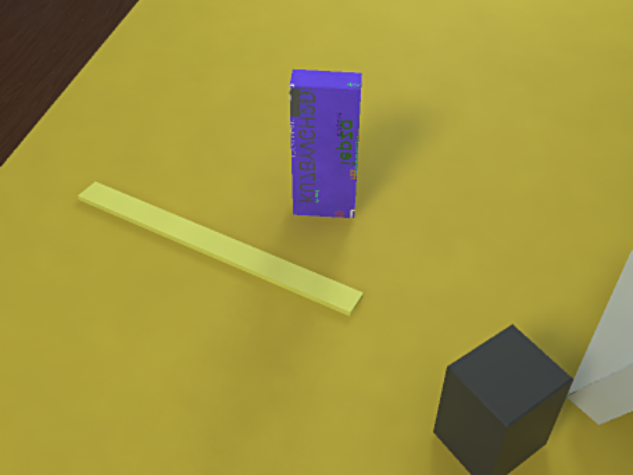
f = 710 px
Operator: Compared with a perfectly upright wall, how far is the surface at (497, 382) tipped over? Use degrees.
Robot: 90
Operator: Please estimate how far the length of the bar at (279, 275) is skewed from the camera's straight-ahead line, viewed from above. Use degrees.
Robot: 61
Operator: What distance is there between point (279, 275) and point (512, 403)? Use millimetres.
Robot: 199
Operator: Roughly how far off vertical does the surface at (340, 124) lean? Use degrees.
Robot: 0
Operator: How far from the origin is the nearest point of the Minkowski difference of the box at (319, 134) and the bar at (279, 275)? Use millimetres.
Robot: 47
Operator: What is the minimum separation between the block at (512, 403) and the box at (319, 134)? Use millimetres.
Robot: 174
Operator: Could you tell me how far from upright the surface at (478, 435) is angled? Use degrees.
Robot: 0
